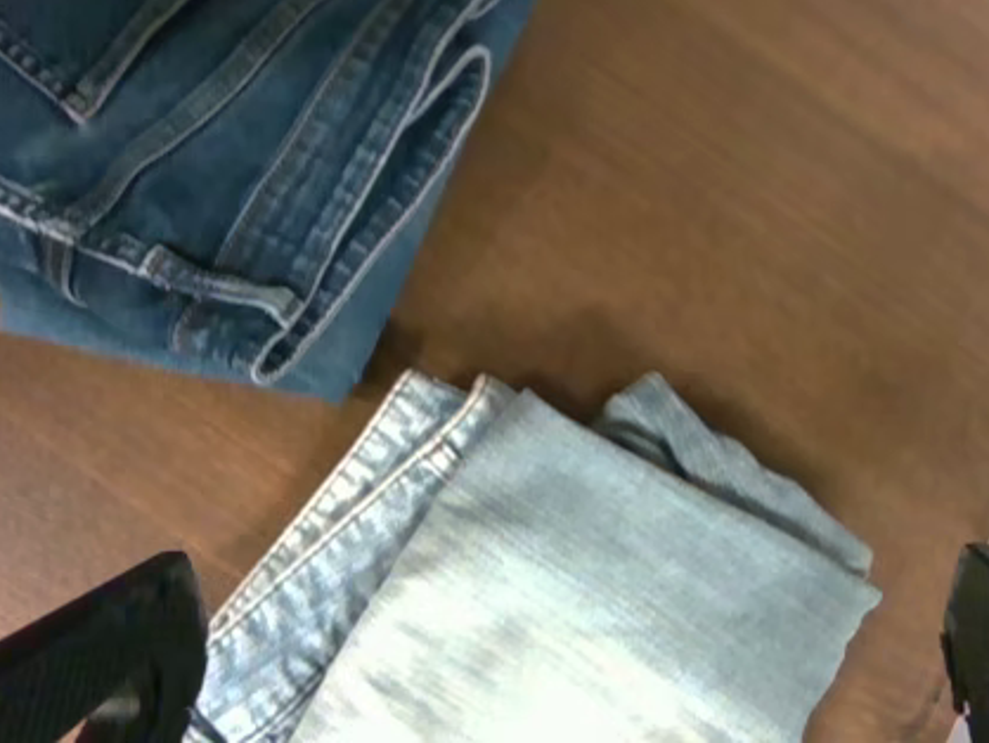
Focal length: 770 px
[request] Relative to the hand, does the garment near 162,128 fall on the left or right?
1. right 2. left
[reply] 2
[request] How deep is the garment near 162,128 relative to the fingertips, in the gripper's pointing direction?
1. 9 inches 2. 4 inches
[reply] 1
